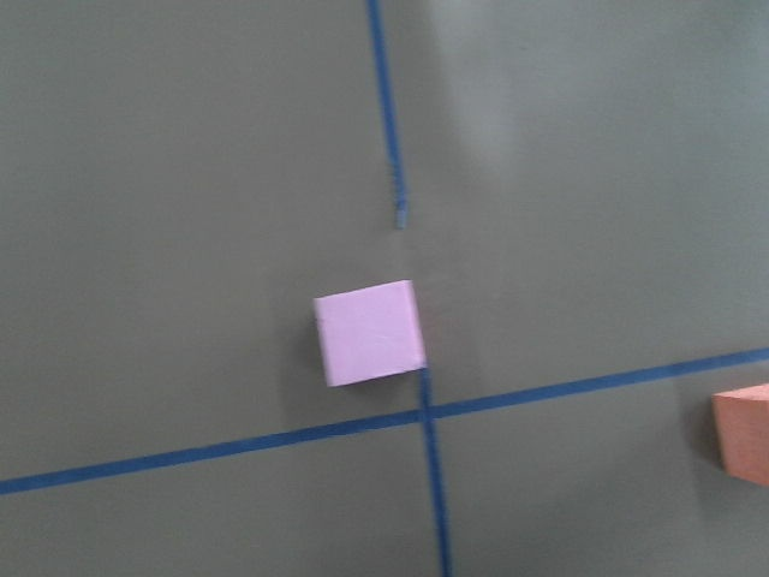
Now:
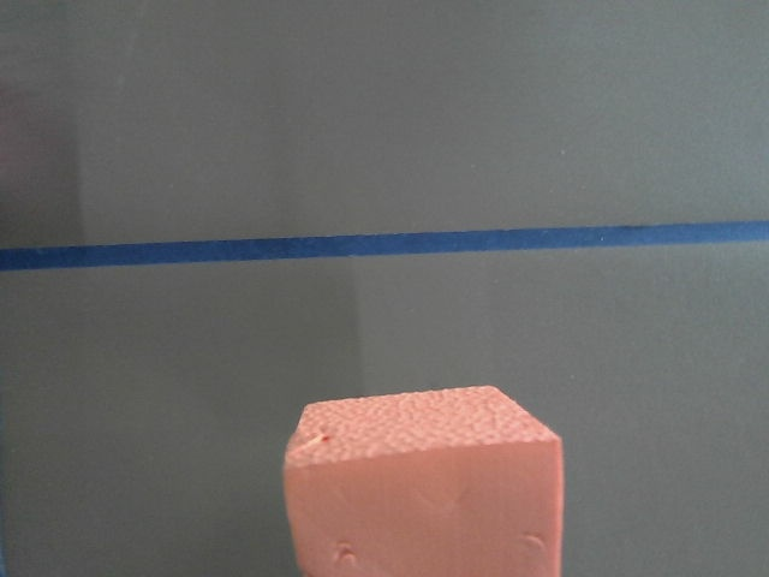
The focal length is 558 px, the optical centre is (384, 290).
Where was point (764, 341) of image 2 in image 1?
out of view
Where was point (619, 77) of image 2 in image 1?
[728, 249]
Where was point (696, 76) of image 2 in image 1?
out of view
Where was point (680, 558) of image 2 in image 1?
out of view
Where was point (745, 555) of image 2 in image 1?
out of view
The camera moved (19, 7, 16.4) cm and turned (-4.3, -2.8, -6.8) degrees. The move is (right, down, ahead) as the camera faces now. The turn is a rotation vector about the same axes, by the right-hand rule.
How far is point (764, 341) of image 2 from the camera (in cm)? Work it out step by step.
Match in image 1: out of view, so can't triangulate
Depth by eye ≈ 26.7 cm
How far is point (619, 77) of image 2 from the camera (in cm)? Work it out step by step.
Match in image 1: (728, 249)
Lens distortion: small
Corrected for the turn = (728, 249) rotated by (4.3, 2.8, 6.8) degrees = (774, 249)
Shift in y = 249 − 77 = 172 px
Pixels from centre = 249 − 290 = -41 px
Depth = (focal length × move down − pixels from centre × move ahead) / shift = (558 × 7 − (-41) × 16.4) / 172 = (3906 − (-672.4)) / 172 = 4578.4 / 172 = 26.6 cm
